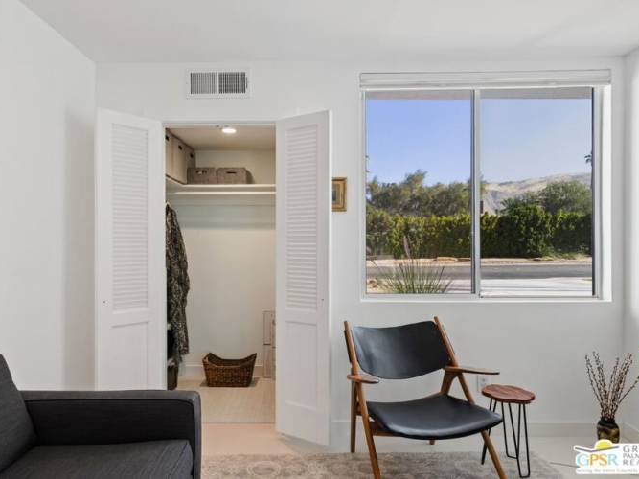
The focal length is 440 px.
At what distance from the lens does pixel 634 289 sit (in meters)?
3.15

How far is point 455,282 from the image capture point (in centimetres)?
335

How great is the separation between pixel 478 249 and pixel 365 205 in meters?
0.91

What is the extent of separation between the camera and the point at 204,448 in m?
2.91

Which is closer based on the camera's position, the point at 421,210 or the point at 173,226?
the point at 421,210

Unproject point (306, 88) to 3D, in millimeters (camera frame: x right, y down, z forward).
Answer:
(-100, -1099, 3198)

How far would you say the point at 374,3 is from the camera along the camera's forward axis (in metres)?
2.43

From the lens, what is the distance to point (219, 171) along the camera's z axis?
434 centimetres

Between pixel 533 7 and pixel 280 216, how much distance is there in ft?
6.39

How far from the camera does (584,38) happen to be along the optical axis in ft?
9.62

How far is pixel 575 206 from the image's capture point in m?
3.37

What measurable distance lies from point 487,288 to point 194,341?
2.93m

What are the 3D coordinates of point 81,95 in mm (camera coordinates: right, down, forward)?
(-1643, -997, 2969)

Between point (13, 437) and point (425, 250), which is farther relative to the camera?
point (425, 250)

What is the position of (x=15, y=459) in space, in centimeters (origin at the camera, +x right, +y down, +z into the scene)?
(-121, 88, 170)

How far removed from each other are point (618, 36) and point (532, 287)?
1.76 m

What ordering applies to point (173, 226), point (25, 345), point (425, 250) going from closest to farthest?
1. point (25, 345)
2. point (425, 250)
3. point (173, 226)

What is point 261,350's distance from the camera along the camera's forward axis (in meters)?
4.61

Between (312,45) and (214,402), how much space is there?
2965 millimetres

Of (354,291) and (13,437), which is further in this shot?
(354,291)

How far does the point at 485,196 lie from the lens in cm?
336

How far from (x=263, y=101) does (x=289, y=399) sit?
2.13 metres

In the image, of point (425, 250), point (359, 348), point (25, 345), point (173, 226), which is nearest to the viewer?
point (25, 345)
